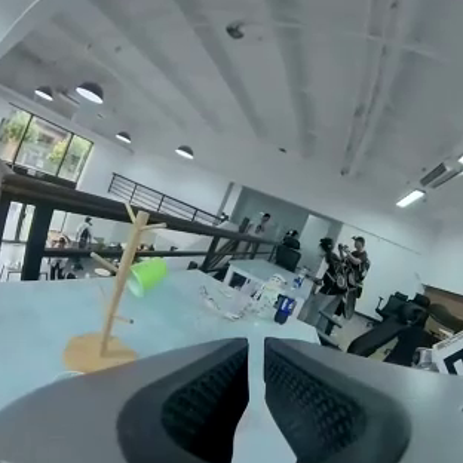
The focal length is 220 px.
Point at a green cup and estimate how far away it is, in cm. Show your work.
Pixel: (147, 273)
Endpoints: (129, 287), (164, 259)
Size in the image = sqrt((164 - 129)^2 + (287 - 259)^2) = 45 px
Actual size ≈ 9.5 cm
Distance = focal length * actual size / size in the image = 220 * 9.5 / 45 = 46.4 cm
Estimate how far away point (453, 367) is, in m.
0.16
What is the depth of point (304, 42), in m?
2.47
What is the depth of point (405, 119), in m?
3.04
